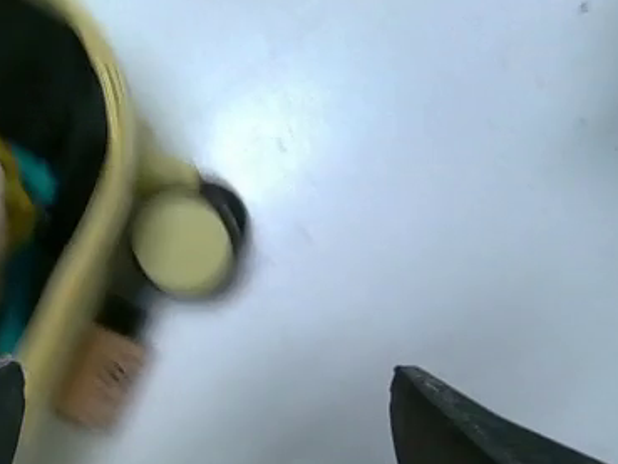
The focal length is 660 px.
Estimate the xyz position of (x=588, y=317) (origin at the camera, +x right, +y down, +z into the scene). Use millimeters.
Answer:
(152, 48, 376)

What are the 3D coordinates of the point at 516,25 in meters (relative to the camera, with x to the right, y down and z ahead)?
(0.111, -0.111, 0.387)

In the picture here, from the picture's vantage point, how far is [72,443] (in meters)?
0.351

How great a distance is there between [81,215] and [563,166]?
0.850ft

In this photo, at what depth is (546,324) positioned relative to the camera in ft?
1.227

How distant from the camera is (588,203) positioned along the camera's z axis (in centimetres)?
38.1

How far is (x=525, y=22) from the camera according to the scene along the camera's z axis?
0.388 meters

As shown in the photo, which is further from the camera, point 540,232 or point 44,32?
point 540,232

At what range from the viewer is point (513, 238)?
0.377 metres

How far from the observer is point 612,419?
0.372 m

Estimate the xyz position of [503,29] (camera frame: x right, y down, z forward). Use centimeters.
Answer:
(10.4, -10.9, 38.7)

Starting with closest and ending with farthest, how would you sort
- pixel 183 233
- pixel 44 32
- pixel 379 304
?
pixel 44 32 < pixel 183 233 < pixel 379 304

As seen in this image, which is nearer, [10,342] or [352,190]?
[10,342]

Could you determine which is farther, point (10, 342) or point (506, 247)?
point (506, 247)

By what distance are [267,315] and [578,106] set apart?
204 millimetres

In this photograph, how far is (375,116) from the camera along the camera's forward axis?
1.241ft

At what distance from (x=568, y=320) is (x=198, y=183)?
0.215 metres

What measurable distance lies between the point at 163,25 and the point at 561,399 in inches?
11.92

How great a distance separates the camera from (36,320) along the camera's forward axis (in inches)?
10.97

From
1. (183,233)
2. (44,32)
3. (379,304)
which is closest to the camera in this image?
(44,32)

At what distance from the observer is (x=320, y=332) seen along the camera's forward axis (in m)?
0.366

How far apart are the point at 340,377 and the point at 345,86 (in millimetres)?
161

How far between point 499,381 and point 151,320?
19.6 centimetres
